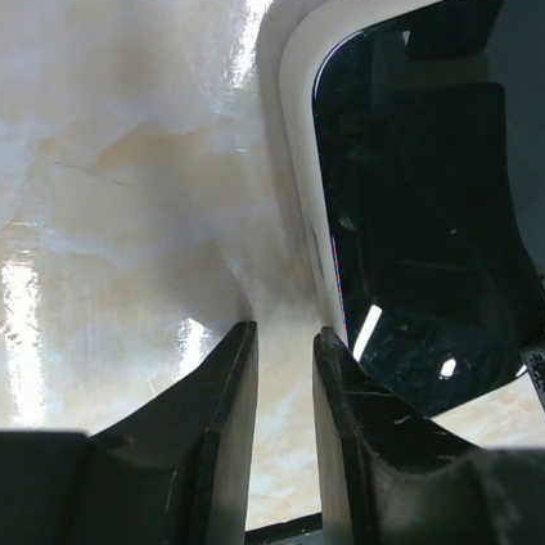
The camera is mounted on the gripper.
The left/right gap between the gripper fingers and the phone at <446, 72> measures 3 cm to the right.
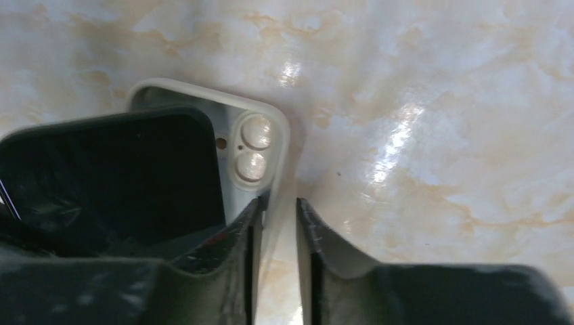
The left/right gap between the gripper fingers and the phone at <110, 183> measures 7 cm to the left.
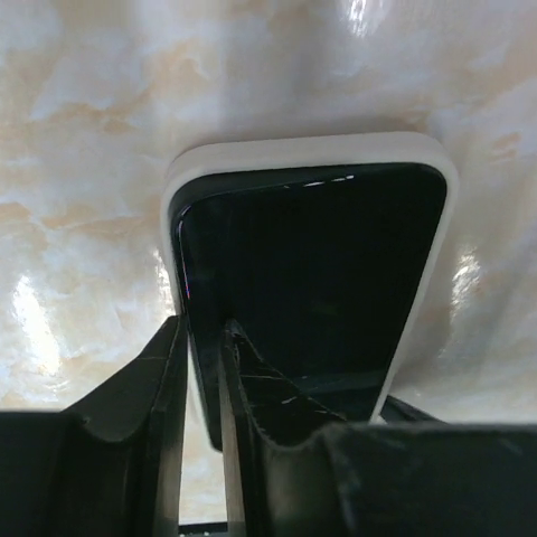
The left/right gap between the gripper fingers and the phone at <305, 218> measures 3 cm to the right.
